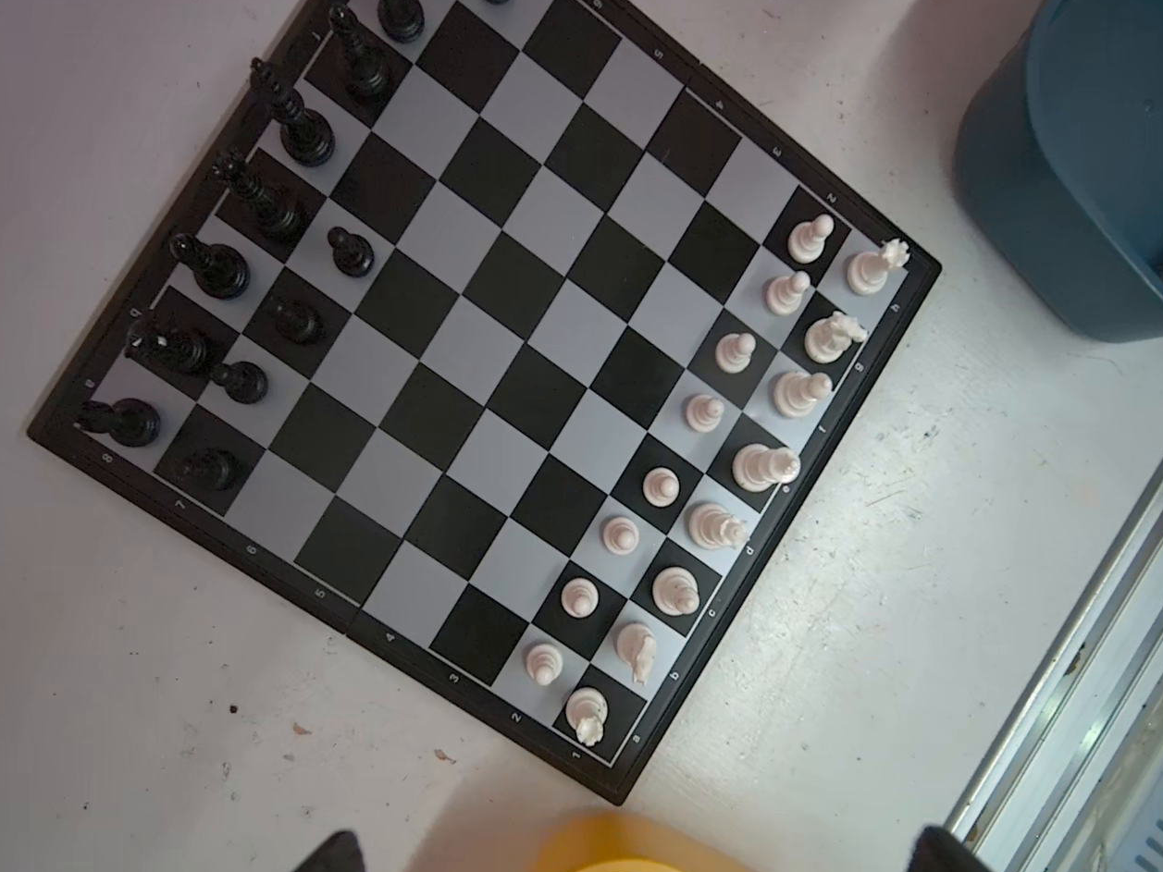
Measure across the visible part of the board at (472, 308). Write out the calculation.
Real size ≈ 28.4 cm
Opposite edges: (210, 144), (795, 510)
Size in the image = sqrt((795 - 210)^2 + (510 - 144)^2) = 690 px
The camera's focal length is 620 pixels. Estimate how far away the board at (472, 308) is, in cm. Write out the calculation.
Depth = focal length * real size / size in the image = 620 * 28.4 / 690 = 25.5 cm
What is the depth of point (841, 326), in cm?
25.7
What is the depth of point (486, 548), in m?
0.270
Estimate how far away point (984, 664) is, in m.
0.325
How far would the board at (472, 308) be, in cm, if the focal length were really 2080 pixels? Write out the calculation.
Depth = focal length * real size / size in the image = 2080 * 28.4 / 690 = 85.6 cm
